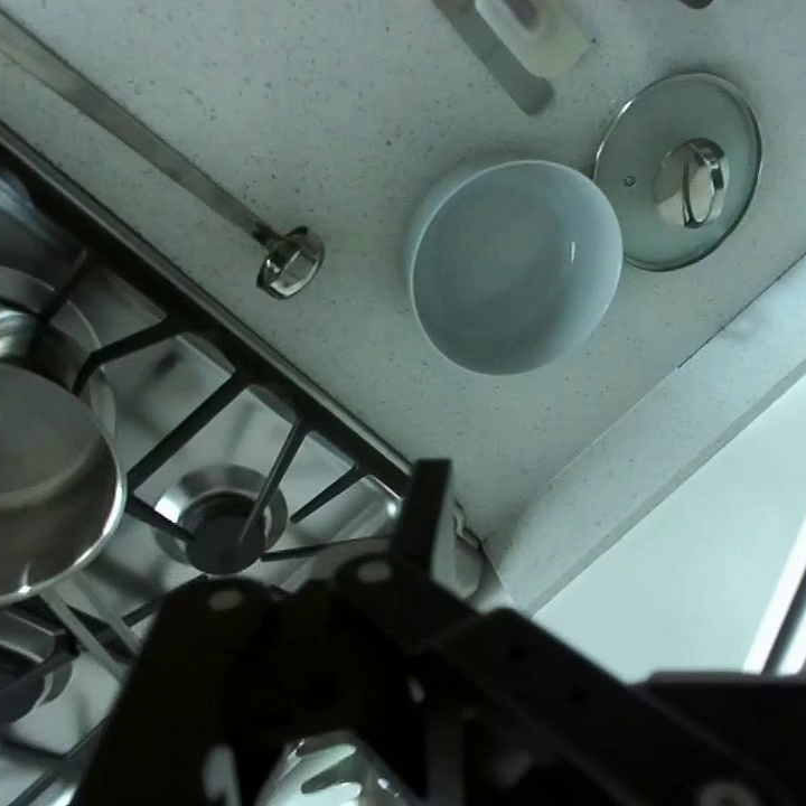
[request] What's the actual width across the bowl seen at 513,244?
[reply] That'd be about 173 millimetres.
